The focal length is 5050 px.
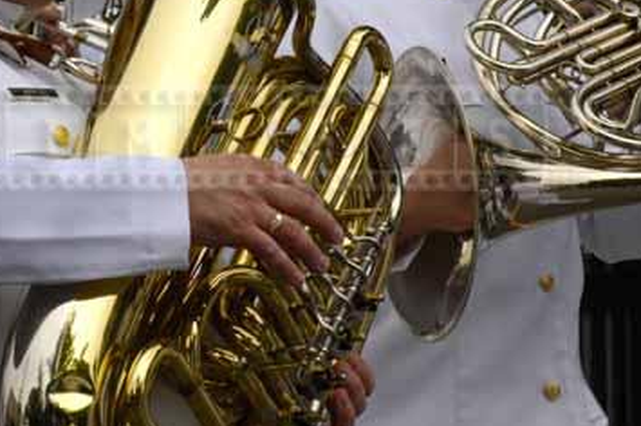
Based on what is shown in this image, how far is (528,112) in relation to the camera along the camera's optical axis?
796cm

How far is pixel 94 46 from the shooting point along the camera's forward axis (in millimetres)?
7067

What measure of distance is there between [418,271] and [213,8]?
55.1 inches

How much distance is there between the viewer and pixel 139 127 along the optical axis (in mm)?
6185

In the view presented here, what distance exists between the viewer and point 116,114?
621 cm

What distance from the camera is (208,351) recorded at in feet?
20.7

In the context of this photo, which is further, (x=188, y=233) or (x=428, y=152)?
(x=428, y=152)

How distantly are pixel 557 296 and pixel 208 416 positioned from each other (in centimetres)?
235

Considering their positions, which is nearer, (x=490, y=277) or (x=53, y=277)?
(x=53, y=277)

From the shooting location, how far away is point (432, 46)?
27.9 feet

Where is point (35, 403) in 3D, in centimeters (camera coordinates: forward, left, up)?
(594, 34, -22)

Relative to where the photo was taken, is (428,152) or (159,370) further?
(428,152)

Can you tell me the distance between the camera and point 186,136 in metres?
6.21

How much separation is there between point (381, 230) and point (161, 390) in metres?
0.72

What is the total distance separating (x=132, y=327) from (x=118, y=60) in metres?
0.38

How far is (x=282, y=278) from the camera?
6.16 meters

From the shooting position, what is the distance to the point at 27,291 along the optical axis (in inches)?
245

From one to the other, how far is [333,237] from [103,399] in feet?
1.59

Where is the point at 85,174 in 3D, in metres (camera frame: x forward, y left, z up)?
(6.05, 0.28, 0.05)

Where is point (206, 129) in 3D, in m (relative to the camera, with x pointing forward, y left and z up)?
(6.27, 0.14, 0.10)

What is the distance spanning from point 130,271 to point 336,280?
57 cm
